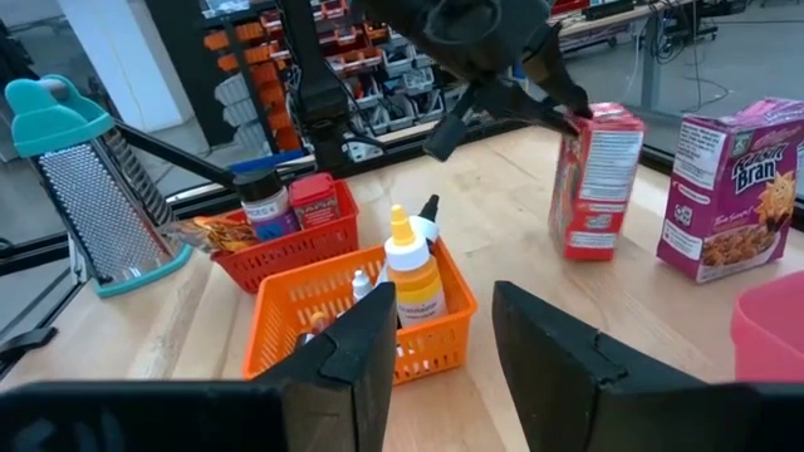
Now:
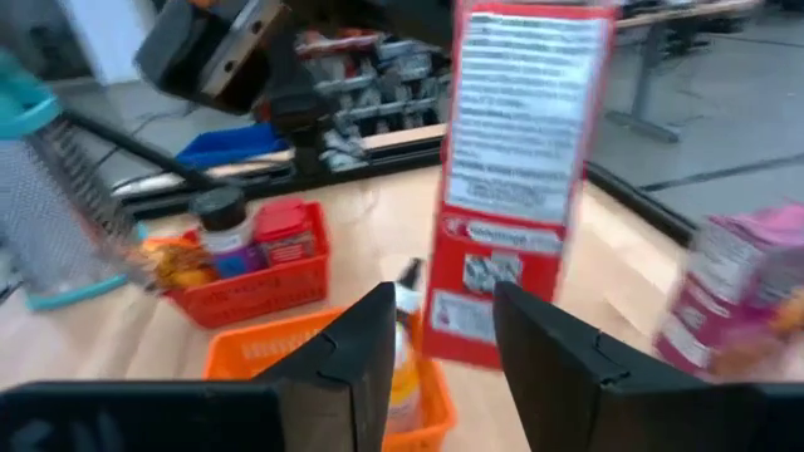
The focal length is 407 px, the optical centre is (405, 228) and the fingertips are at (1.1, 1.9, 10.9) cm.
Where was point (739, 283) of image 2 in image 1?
[715, 168]
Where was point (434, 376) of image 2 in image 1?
[453, 273]
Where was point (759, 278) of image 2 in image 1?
[732, 159]
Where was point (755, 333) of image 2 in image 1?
[742, 221]
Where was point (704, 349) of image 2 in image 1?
[696, 241]
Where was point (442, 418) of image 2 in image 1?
[466, 306]
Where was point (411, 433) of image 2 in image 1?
[439, 316]
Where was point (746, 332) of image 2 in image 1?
[733, 219]
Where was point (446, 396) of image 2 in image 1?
[465, 289]
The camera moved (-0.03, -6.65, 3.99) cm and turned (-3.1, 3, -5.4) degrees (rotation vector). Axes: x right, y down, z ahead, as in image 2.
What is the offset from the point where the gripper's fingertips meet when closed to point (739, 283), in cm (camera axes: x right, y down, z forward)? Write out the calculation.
In image 1: (715, 168)
Lens distortion: small
Corrected for the turn = (715, 168) rotated by (3.1, -3, 5.4) degrees = (690, 176)
Shift in y = 176 − 283 = -107 px
Pixels from centre = 176 − 228 = -52 px
Depth = (focal length × move down − pixels from centre × move ahead) ÷ shift = (407 × (-6.65) − (-52) × 3.99) ÷ (-107) = (-2706.55 − (-207.48)) ÷ (-107) = -2499.07 ÷ (-107) = 23.4 cm
Right of the camera ≈ 19.4 cm
Down from the camera ≈ 3.2 cm
Offset = (right, down, depth) − fingertips = (19.4, 3.2, 23.4) − (1.1, 1.9, 10.9) = (18.3, 1.3, 12.5) cm
If I closed now, would that point be between the fingertips? no
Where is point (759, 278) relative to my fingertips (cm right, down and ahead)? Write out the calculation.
In image 1: (732, 159)
Lens distortion: small
Corrected for the turn = (732, 159) rotated by (3.1, -3, 5.4) degrees = (707, 169)
Shift in y = 169 − 278 = -109 px
Pixels from centre = 169 − 228 = -59 px
Depth = (focal length × move down − pixels from centre × move ahead) ÷ shift = (407 × (-6.65) − (-59) × 3.99) ÷ (-109) = (-2706.55 − (-235.41)) ÷ (-109) = -2471.14 ÷ (-109) = 22.7 cm
Right of the camera ≈ 20.0 cm
Down from the camera ≈ 2.8 cm
Offset = (right, down, depth) − fingertips = (20.0, 2.8, 22.7) − (1.1, 1.9, 10.9) = (18.9, 0.9, 11.8) cm
If I closed now, would that point be between the fingertips? no
